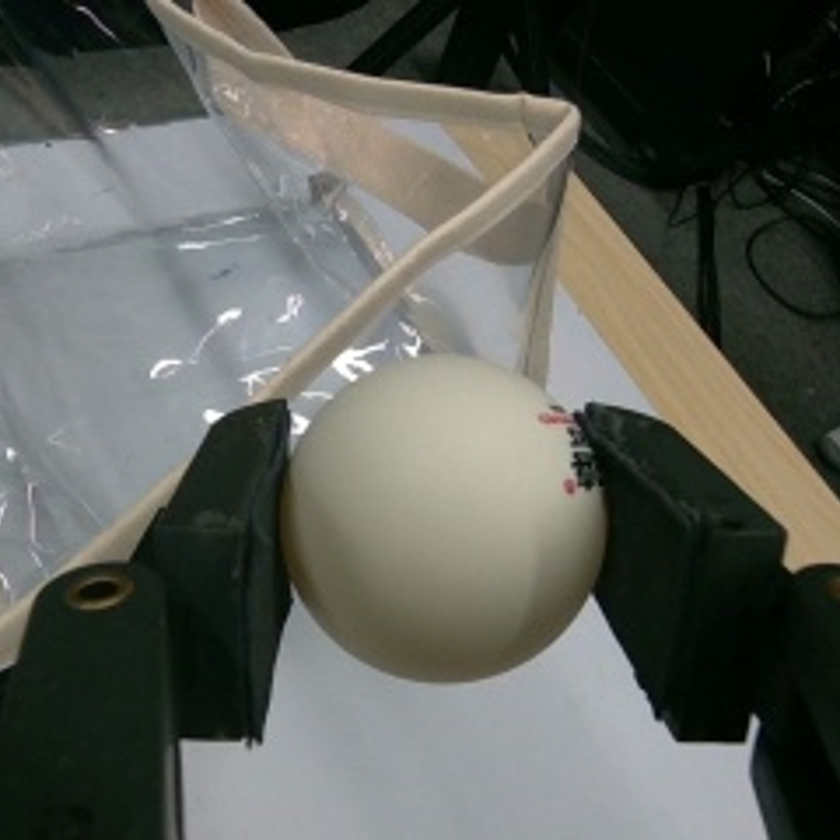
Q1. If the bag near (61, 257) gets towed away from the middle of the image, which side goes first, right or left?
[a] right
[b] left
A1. b

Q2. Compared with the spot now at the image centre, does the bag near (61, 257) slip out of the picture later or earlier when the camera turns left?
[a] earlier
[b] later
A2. b

